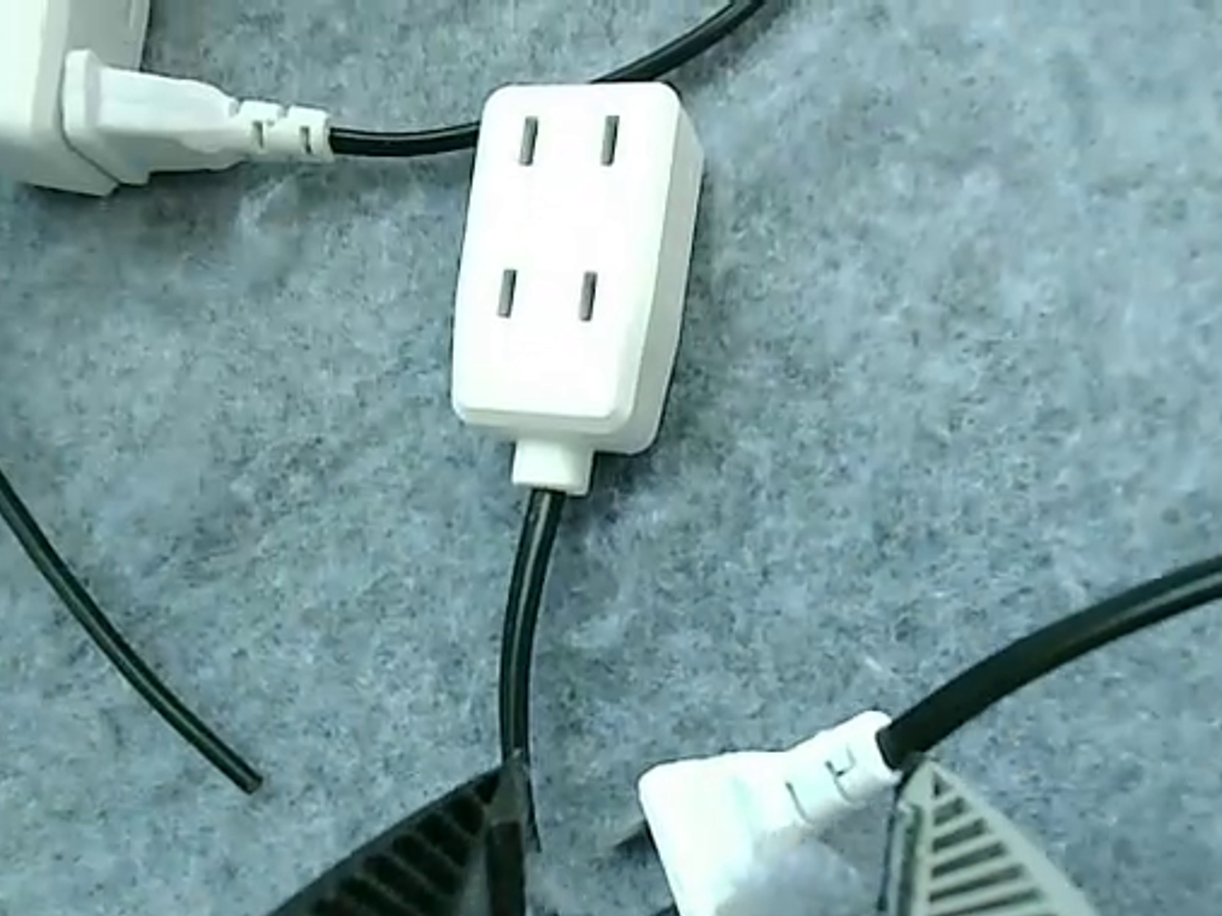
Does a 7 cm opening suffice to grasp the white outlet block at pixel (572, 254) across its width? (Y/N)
Y.

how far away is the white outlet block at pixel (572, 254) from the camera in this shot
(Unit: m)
Approximately 0.167 m.

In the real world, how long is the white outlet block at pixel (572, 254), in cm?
Around 6.2 cm, longest side.

